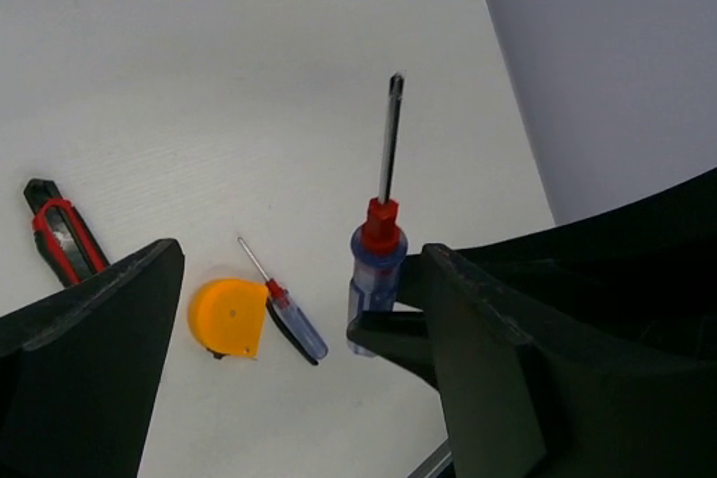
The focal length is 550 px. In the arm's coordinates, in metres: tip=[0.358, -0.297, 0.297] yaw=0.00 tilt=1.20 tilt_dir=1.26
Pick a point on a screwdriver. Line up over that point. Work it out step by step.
Screwdriver: pixel (378, 241)
Where the gripper would land: (67, 281)
Offset right in the picture ≈ 0.013 m
Offset up in the picture ≈ 0.002 m
Picture right, in the arm's axes = (cos(yaw), sin(yaw)) = (cos(0.00), sin(0.00)) = (1.000, 0.000)
Picture up, in the arm's axes = (-sin(yaw), cos(yaw)) = (0.000, 1.000)
Move = offset right × picture right + offset up × picture up = 0.013 × (1.000, 0.000) + 0.002 × (0.000, 1.000) = (0.013, 0.002) m
Target = tip + move = (0.358, -0.297) + (0.013, 0.002) = (0.371, -0.295) m
Distance to move = √(0.013² + 0.002²) = 0.013 m
Lined up to begin with (within 0.02 m)? 0.013 < 0.02, so yes
